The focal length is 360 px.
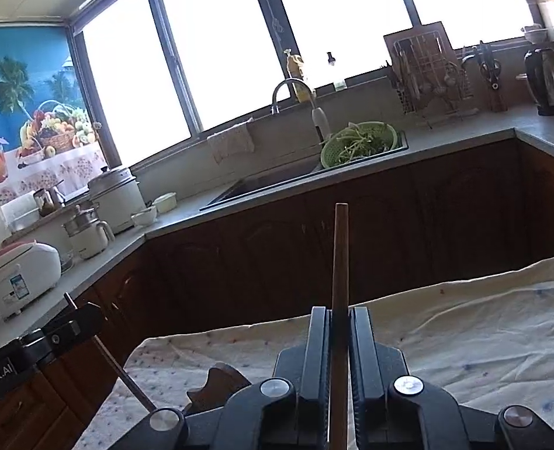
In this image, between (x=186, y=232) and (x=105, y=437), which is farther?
(x=186, y=232)

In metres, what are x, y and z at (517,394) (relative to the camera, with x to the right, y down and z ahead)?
(0.206, 0.154, 0.239)

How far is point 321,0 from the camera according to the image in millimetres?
1562

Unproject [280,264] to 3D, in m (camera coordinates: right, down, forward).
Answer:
(0.013, 0.142, 1.296)

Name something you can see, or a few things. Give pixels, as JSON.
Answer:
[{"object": "long wooden stick-like utensil", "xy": [340, 244]}]

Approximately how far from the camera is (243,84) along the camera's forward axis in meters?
1.856

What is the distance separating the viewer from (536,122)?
85.1cm

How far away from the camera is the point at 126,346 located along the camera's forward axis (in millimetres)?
1189

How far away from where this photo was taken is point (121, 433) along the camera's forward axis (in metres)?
0.397

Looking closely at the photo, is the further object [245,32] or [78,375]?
[245,32]

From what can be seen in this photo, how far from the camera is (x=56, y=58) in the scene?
184.1 centimetres

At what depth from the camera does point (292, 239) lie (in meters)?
1.244

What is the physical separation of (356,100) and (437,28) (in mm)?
488

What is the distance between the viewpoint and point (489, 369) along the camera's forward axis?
11.11 inches

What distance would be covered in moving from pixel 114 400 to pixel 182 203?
53.26 inches

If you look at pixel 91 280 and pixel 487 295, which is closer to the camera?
pixel 487 295

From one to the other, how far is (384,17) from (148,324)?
5.697 feet

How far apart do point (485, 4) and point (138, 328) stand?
211.0 cm
